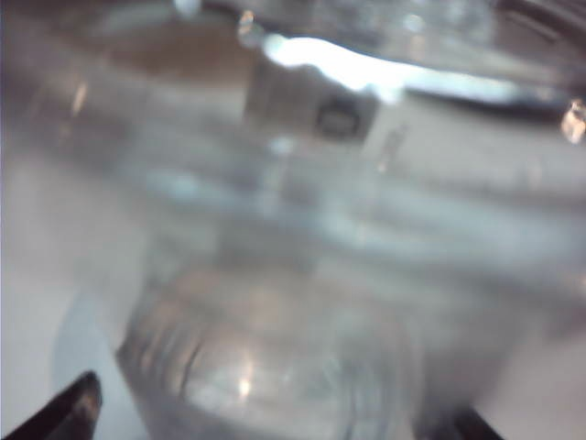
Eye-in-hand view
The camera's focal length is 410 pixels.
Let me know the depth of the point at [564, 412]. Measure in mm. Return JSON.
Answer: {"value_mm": 146}
